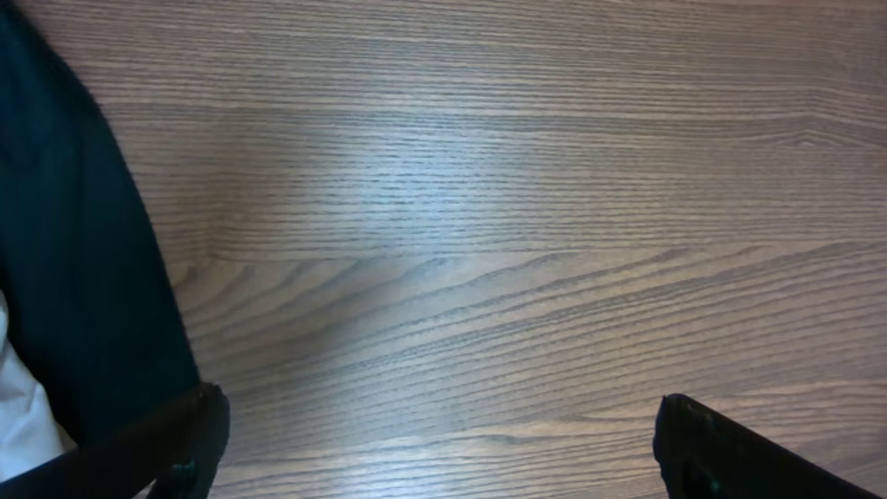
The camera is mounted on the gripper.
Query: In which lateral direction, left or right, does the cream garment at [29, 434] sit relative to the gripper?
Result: Left
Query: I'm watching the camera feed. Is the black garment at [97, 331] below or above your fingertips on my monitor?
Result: Above
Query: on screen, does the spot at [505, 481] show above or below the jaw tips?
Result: Below
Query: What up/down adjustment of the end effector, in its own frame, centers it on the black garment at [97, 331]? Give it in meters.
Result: 0.070 m down
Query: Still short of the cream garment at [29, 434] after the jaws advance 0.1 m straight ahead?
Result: Nope
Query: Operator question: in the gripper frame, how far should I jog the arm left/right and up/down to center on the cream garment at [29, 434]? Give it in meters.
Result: 0.199 m to the left / 0.101 m down
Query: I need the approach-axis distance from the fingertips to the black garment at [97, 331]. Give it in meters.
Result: Around 0.122 m
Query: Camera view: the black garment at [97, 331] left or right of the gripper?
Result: Left
